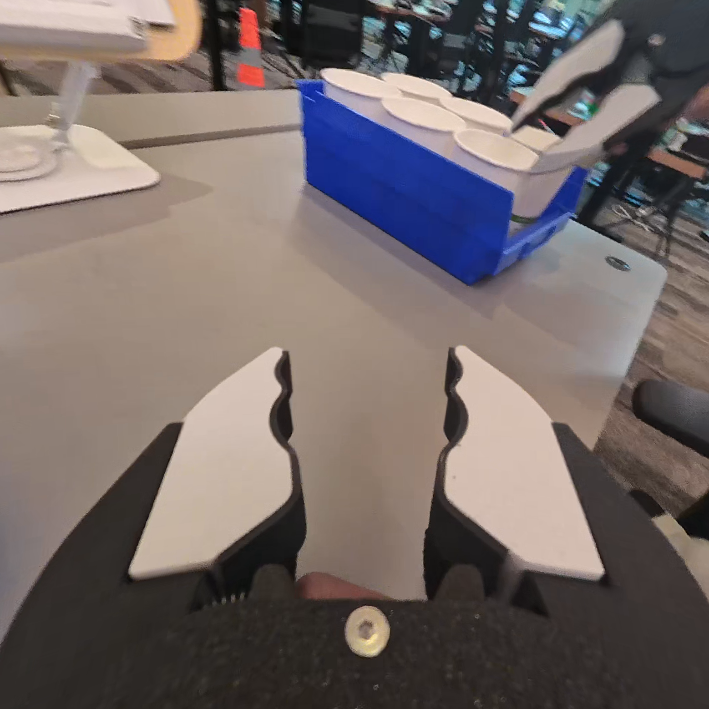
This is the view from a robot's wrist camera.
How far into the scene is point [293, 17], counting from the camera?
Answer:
2655 millimeters.
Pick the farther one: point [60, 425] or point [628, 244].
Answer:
Point [628, 244].
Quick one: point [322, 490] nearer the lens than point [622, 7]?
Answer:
Yes.
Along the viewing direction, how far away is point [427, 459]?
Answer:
234 millimeters.
